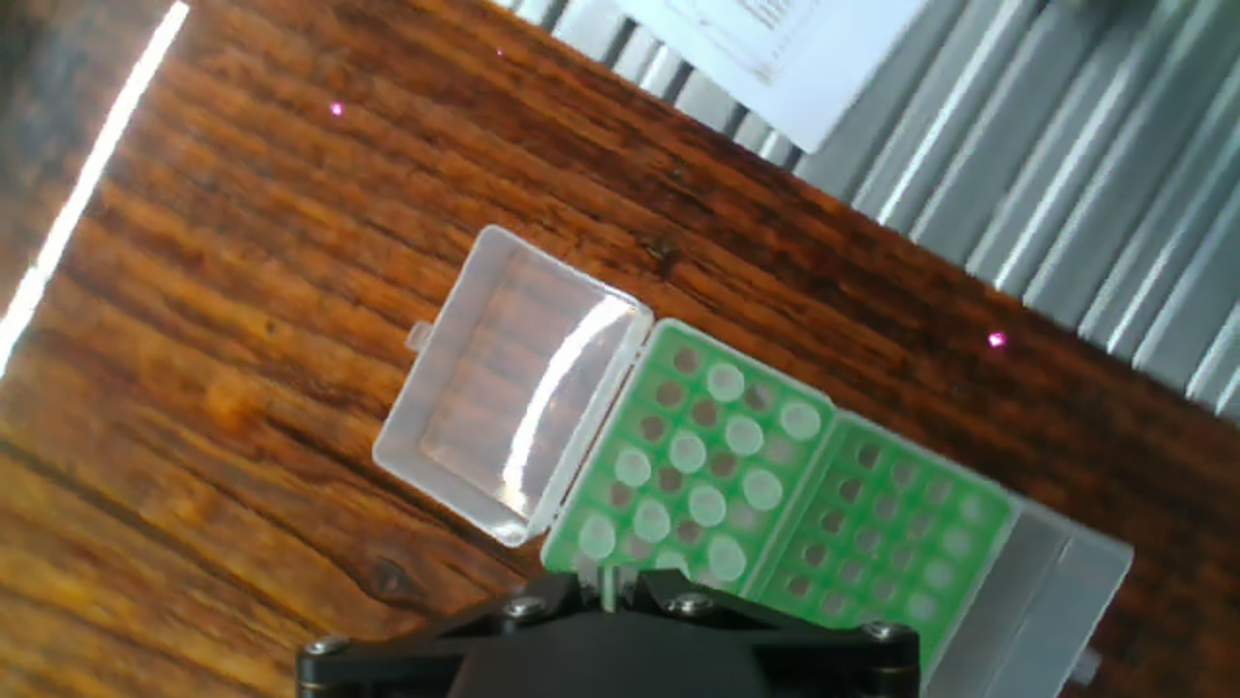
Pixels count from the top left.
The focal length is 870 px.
What's the minimum gripper opening that fits around the hinged lid in inches? No need to be exact. Number only. 4
Please report the distance between the lens and the hinged lid. Use inches. No need to be exact. Number only. 20
